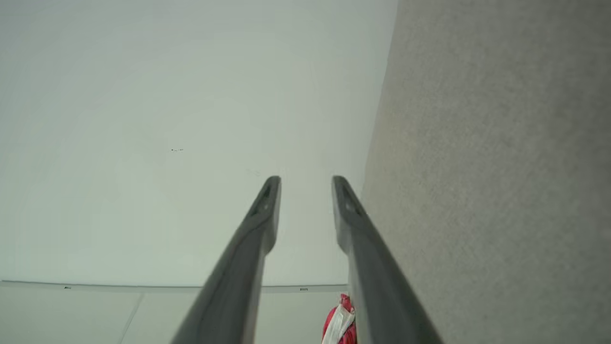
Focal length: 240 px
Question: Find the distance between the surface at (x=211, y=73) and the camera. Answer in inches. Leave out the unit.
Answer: 21.1

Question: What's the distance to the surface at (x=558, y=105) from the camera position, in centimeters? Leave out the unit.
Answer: 10.7

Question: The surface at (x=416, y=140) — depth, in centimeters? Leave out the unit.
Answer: 24.0

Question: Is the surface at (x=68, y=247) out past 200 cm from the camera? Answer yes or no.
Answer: no

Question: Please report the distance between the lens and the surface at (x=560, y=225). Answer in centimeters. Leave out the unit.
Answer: 10.9

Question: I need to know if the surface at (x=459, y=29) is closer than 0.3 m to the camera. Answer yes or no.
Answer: yes

